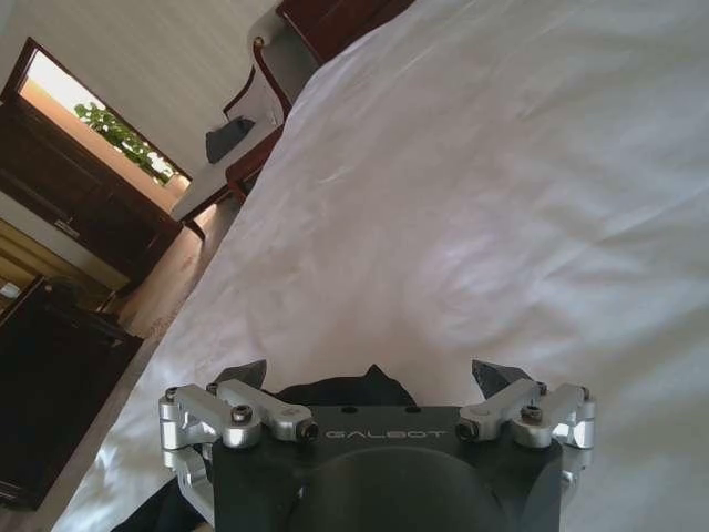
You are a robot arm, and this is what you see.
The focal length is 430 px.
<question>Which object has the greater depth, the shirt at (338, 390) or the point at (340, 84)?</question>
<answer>the point at (340, 84)</answer>
